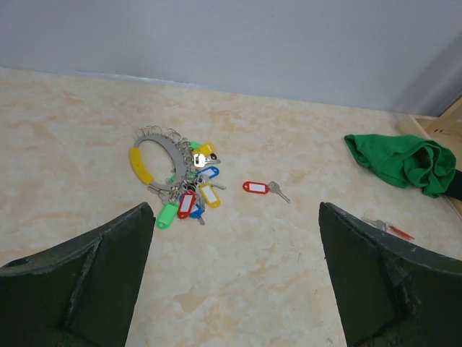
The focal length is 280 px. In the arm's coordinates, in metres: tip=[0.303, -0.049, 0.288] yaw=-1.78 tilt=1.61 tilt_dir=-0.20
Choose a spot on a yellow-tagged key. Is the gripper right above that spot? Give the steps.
Yellow-tagged key: at (207, 191)
Going straight down, the gripper lands at: (183, 333)
Error right in the picture ≈ 0.010 m
Error up in the picture ≈ 0.213 m
Picture right, in the arm's axes = (cos(yaw), sin(yaw)) = (cos(-1.78), sin(-1.78)) = (-0.208, -0.978)
Picture up, in the arm's axes = (-sin(yaw), cos(yaw)) = (0.978, -0.208)
Move = error right * picture right + error up * picture up = 0.010 * (-0.208, -0.978) + 0.213 * (0.978, -0.208) = (0.206, -0.054) m
New position = tip + move = (0.303, -0.049) + (0.206, -0.054) = (0.509, -0.103) m
Length of the move = sqrt(0.206^2 + (-0.054)^2) = 0.213 m
Lined up (within 0.02 m)? 0.213 >= 0.02, so no
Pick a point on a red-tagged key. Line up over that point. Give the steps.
Red-tagged key: at (250, 187)
Going straight down, the gripper lands at: (183, 333)
Error right in the picture ≈ 0.088 m
Error up in the picture ≈ 0.240 m
Picture right, in the arm's axes = (cos(yaw), sin(yaw)) = (cos(-1.78), sin(-1.78)) = (-0.208, -0.978)
Picture up, in the arm's axes = (-sin(yaw), cos(yaw)) = (0.978, -0.208)
Move = error right * picture right + error up * picture up = 0.088 * (-0.208, -0.978) + 0.240 * (0.978, -0.208) = (0.216, -0.136) m
New position = tip + move = (0.303, -0.049) + (0.216, -0.136) = (0.519, -0.185) m
Length of the move = sqrt(0.216^2 + (-0.136)^2) = 0.255 m
Already lined up (within 0.02 m)? 0.255 >= 0.02, so no
